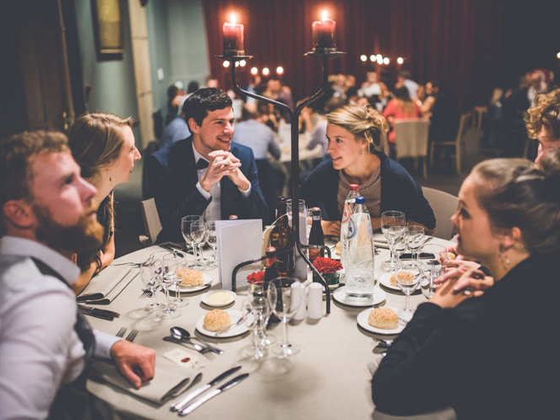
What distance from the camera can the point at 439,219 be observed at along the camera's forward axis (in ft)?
8.35

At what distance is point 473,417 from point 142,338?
0.91 meters

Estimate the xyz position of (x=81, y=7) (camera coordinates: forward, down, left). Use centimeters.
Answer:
(461, -209, 204)

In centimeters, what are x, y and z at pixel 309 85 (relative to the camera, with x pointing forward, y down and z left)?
(1339, -372, -89)

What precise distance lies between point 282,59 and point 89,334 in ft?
43.1

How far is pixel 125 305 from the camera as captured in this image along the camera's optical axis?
5.08ft

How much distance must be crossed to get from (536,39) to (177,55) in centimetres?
880

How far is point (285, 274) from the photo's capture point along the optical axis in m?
1.55

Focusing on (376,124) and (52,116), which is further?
(52,116)

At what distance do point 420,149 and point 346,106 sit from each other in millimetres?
4885

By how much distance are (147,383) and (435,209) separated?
6.42 feet

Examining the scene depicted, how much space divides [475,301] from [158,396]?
2.50ft

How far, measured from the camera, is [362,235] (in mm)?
1532

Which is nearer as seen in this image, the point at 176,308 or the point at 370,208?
the point at 176,308

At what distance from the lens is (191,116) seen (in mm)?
2460

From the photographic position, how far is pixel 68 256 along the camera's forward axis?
124 centimetres

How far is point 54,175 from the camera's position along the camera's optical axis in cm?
95

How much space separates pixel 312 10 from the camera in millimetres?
12720

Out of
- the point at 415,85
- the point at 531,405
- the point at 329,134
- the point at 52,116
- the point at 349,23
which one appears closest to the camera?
the point at 531,405

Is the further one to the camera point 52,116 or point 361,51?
point 361,51

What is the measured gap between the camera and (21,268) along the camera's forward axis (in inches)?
35.3

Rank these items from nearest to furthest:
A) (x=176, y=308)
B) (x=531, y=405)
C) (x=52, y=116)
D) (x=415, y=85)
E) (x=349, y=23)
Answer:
(x=531, y=405) → (x=176, y=308) → (x=52, y=116) → (x=415, y=85) → (x=349, y=23)

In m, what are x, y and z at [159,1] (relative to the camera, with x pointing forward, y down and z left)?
(9.66, -4.50, 2.59)
